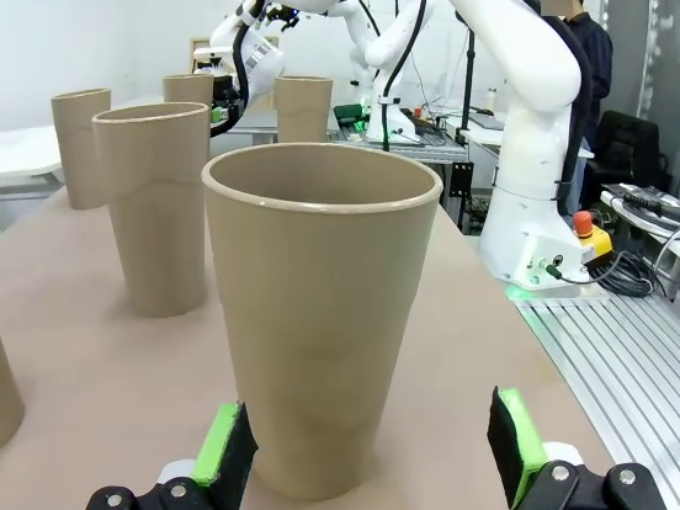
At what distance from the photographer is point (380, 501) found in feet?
0.680

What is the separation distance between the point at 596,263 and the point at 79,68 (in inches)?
101.65

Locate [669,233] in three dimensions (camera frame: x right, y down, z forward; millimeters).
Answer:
(688, -53, 755)

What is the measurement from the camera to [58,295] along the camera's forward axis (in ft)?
1.180

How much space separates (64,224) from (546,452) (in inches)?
23.07

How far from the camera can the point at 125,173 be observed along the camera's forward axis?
11.02 inches

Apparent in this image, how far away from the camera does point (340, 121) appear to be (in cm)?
214.8

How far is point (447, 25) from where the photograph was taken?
2743mm

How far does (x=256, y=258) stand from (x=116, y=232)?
23.2cm

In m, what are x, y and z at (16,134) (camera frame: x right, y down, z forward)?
(-1.074, -0.416, 1.180)

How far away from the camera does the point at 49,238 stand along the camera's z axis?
1.532 ft

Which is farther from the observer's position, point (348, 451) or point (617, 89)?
point (617, 89)

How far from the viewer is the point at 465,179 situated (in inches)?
73.84

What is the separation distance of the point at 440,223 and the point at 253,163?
1.369ft

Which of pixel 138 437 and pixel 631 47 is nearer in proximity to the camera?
pixel 138 437

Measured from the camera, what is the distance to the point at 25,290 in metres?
0.363

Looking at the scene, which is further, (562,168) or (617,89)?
(617,89)
